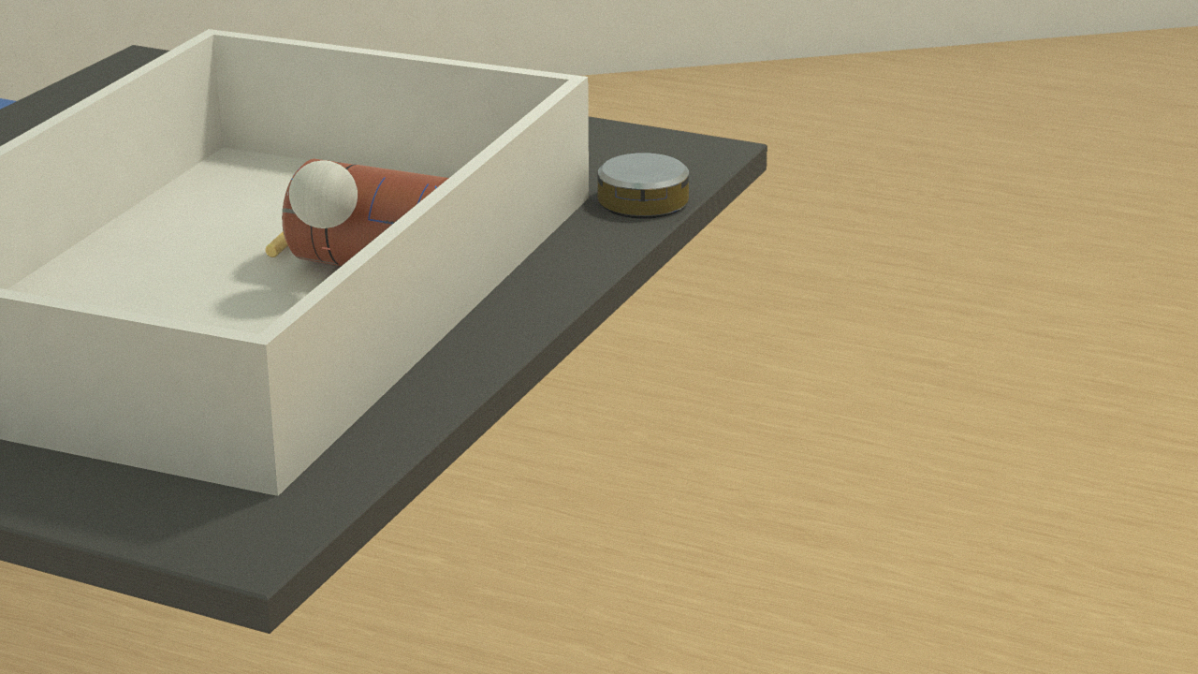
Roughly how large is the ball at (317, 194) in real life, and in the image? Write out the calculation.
Real span ≈ 5.6 cm
Opposite edges: (289, 194), (357, 194)
Span in the image = 357 − 289 = 68 px
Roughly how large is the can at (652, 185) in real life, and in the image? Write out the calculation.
Real span ≈ 8.3 cm
Opposite edges: (598, 185), (688, 185)
Span in the image = 688 − 598 = 90 px
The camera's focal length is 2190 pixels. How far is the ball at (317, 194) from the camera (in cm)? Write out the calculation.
Depth = focal length × real span ÷ span in the image = 2190 × 5.6 ÷ 68 = 180.4 cm
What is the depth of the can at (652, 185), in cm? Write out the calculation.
Depth = focal length × real span ÷ span in the image = 2190 × 8.3 ÷ 90 = 202.0 cm
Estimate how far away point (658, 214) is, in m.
2.017
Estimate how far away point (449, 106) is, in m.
2.066
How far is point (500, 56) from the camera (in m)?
4.888
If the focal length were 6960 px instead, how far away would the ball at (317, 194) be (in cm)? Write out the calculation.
Depth = focal length × real span ÷ span in the image = 6960 × 5.6 ÷ 68 = 573.2 cm
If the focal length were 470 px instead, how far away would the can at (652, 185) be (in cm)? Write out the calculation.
Depth = focal length × real span ÷ span in the image = 470 × 8.3 ÷ 90 = 43.3 cm
